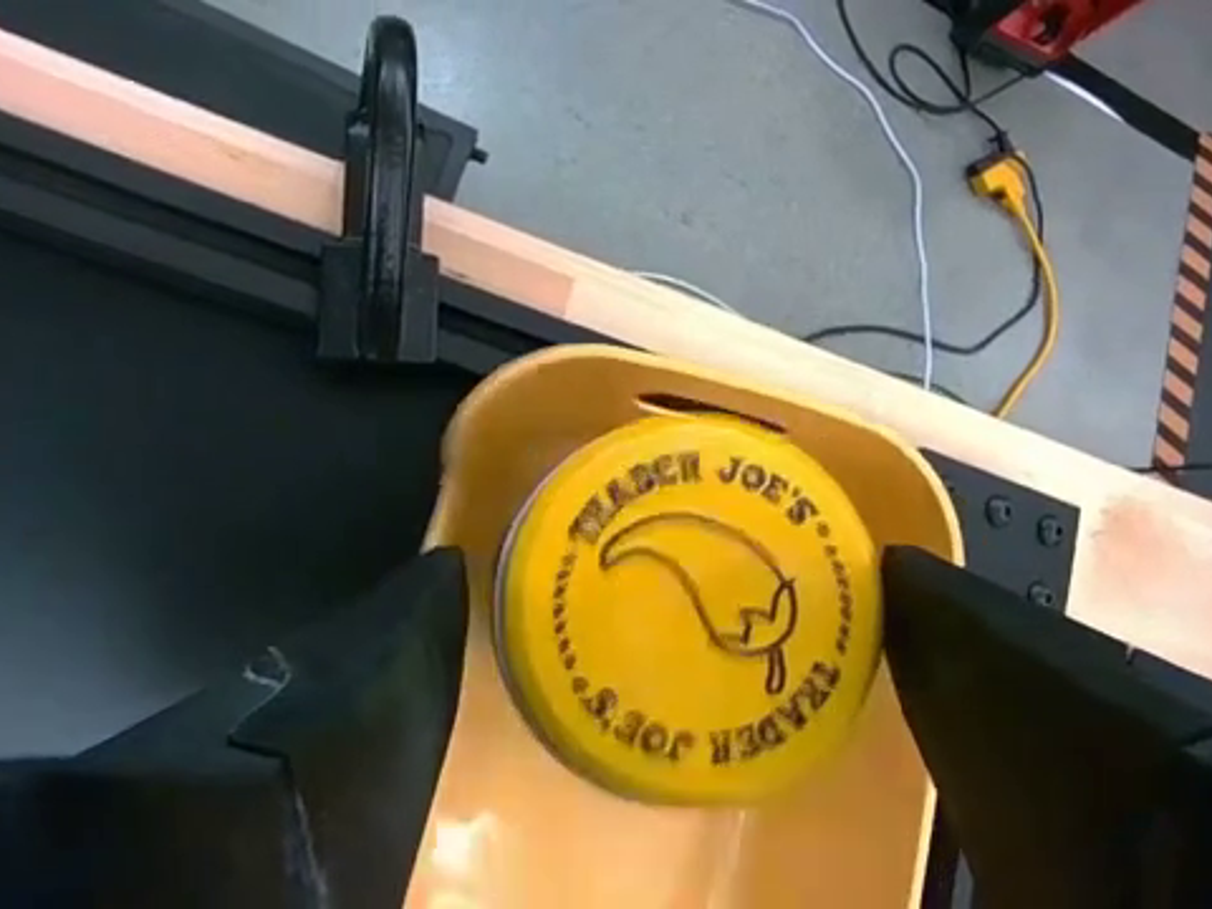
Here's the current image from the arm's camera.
**Can you estimate how wide the round yellow plastic jar lid located at x=690, y=619 actually is?
(A) 0.09 metres
(B) 0.05 metres
(C) 0.03 metres**
(B)

